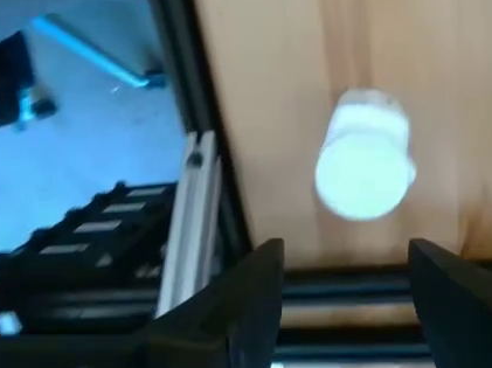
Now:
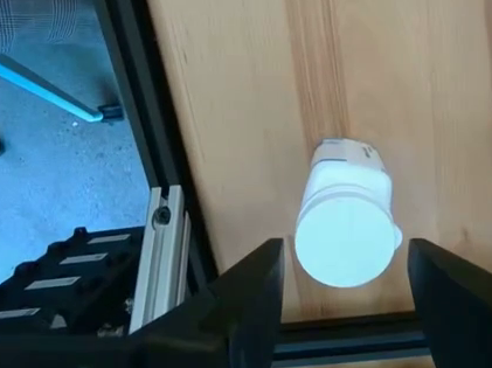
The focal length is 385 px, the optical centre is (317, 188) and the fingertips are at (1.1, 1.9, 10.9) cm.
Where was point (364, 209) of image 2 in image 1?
[380, 145]
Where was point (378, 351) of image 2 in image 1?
[394, 297]
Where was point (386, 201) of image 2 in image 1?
[403, 144]
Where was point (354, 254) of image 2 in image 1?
[370, 186]
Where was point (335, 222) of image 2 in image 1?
[353, 157]
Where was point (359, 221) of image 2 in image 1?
[375, 156]
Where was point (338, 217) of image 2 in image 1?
[357, 154]
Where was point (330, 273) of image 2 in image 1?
[350, 205]
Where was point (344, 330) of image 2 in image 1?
[361, 275]
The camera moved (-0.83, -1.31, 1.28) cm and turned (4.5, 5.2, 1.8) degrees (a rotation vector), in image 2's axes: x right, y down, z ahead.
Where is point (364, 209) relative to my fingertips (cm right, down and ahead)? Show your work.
Same point in image 1: (380, 145)
Lens distortion: small
Corrected for the turn = (380, 145) rotated by (-4.5, -5.2, -1.8) degrees = (343, 174)
Parallax in y = 174 - 209 = -35 px
Pixels from centre = 174 - 188 = -14 px
Depth = (focal length * move down - pixels from centre * move ahead) / parallax = (385 * (-1.31) - (-14) * 1.28) / (-35) = (-504.35 - (-17.92)) / (-35) = -486.43 / (-35) = 13.9 cm
Right of the camera = (x - centre x) * depth / focal length = (364 - 317) * 13.9 / 385 = 1.7 cm
Down from the camera = (y - centre y) * depth / focal length = (209 - 188) * 13.9 / 385 = 0.8 cm
From the fingertips = (right, down, depth) - fingertips = (1.7, 0.8, 13.9) - (1.1, 1.9, 10.9) = (0.6, -1.1, 3.0) cm
Between the fingers? no
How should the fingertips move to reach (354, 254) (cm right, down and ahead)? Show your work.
Same point in image 1: (370, 186)
Lens distortion: small
Corrected for the turn = (370, 186) rotated by (-4.5, -5.2, -1.8) degrees = (335, 215)
Parallax in y = 215 - 254 = -39 px
Pixels from centre = 215 - 188 = 27 px
Depth = (focal length * move down - pixels from centre * move ahead) / parallax = (385 * (-1.31) - 27 * 1.28) / (-39) = (-504.35 - 34.56) / (-39) = -538.91 / (-39) = 13.8 cm
Right of the camera = (x - centre x) * depth / focal length = (354 - 317) * 13.8 / 385 = 1.3 cm
Down from the camera = (y - centre y) * depth / focal length = (254 - 188) * 13.8 / 385 = 2.4 cm
From the fingertips = (right, down, depth) - fingertips = (1.3, 2.4, 13.8) - (1.1, 1.9, 10.9) = (0.2, 0.5, 2.9) cm
Between the fingers? no
